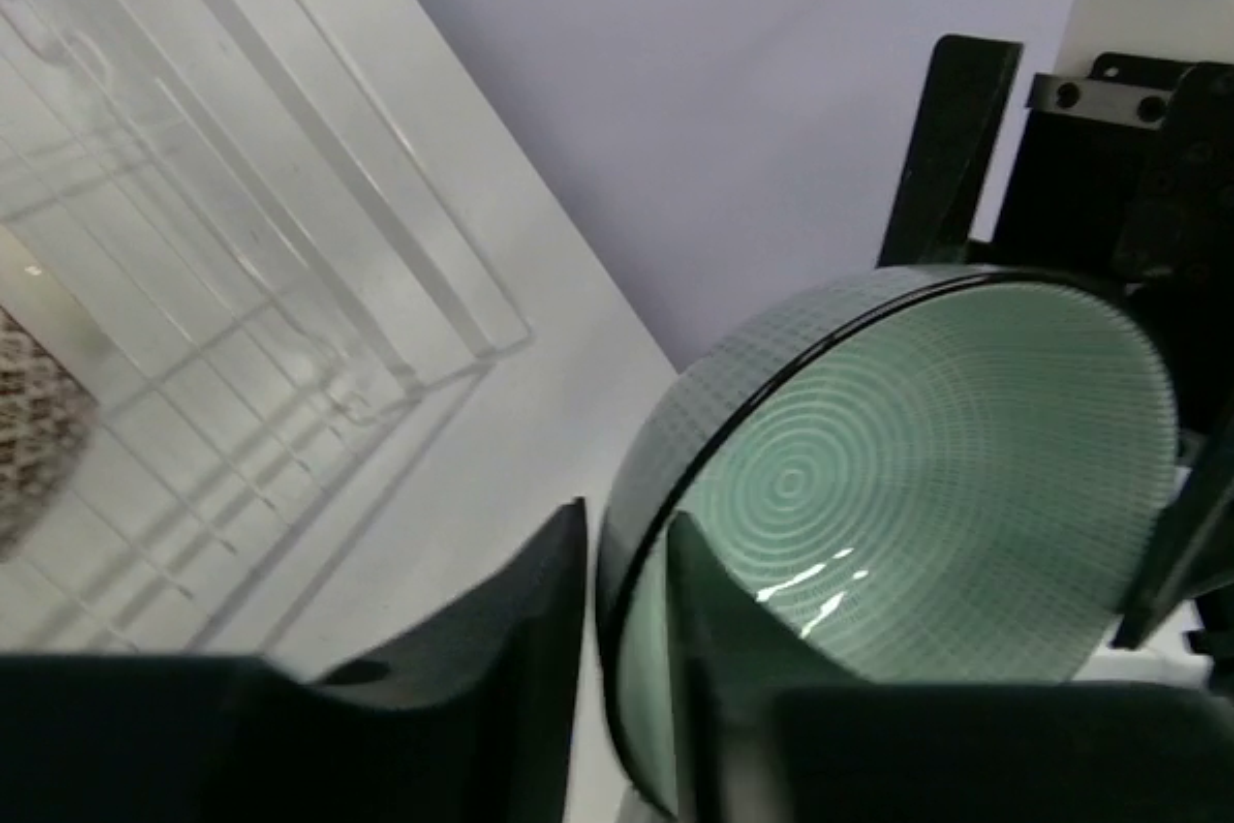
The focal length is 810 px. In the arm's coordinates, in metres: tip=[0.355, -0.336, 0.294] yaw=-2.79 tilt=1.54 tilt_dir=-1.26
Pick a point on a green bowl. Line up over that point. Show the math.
Green bowl: pixel (910, 486)
Going straight down, the gripper lands at: (38, 756)
Error right in the image ~ 0.047 m
Error up in the image ~ 0.019 m
Image right, in the arm's axes = (cos(yaw), sin(yaw)) = (cos(-2.79), sin(-2.79)) = (-0.939, -0.344)
Image up, in the arm's axes = (-sin(yaw), cos(yaw)) = (0.344, -0.939)
Move = error right * image right + error up * image up = 0.047 * (-0.939, -0.344) + 0.019 * (0.344, -0.939) = (-0.038, -0.034) m
Goal = tip + move = (0.355, -0.336) + (-0.038, -0.034) = (0.317, -0.370) m
Distance to move = sqrt((-0.038)**2 + (-0.034)**2) = 0.051 m
Lined up before the move (within 0.02 m)? 0.051 >= 0.02, so no
